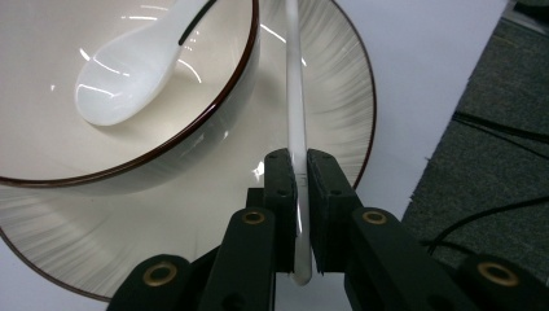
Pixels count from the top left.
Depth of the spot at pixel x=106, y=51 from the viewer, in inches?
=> ~5.1 inches
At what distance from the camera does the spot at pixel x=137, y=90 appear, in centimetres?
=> ~12.7 centimetres
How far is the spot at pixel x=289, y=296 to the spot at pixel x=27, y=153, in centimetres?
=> ~12.3 centimetres
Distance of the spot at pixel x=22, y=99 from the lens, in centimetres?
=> ~11.6 centimetres
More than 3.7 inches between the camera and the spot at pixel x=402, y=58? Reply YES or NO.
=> YES
